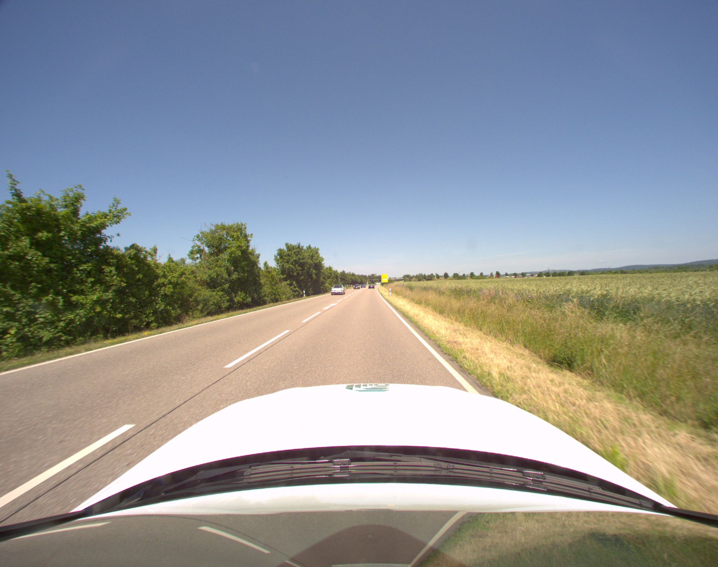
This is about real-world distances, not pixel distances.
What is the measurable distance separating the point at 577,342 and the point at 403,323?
211 inches

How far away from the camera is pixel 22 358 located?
6.44 metres

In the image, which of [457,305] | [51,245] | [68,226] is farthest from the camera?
[457,305]

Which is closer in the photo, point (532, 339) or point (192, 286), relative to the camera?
point (532, 339)

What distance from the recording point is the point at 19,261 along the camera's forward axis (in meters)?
7.40

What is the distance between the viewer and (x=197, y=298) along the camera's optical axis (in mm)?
14729

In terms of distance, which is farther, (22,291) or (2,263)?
(22,291)

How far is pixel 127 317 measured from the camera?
33.9 feet

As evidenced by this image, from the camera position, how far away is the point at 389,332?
8.35m

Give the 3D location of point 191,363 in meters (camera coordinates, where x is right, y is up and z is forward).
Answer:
(-3.43, -1.60, 5.34)

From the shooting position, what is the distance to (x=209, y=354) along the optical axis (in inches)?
239

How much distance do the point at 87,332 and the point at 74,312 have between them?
77 centimetres

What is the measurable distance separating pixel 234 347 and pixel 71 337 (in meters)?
5.62

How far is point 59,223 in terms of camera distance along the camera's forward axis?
8.64 meters

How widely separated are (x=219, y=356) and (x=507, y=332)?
758cm

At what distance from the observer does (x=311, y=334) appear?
8.20 m

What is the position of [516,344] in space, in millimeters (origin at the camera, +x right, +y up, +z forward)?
(4049, -1635, 7118)

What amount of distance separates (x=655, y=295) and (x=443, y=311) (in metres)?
7.99

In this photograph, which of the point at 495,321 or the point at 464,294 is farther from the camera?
the point at 464,294

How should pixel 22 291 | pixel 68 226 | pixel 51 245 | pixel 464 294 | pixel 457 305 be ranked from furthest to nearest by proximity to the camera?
1. pixel 464 294
2. pixel 457 305
3. pixel 68 226
4. pixel 51 245
5. pixel 22 291

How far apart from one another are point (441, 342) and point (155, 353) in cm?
671

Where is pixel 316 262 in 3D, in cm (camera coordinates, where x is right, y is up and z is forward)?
(-679, 268, 3838)

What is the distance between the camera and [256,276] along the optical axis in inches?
852
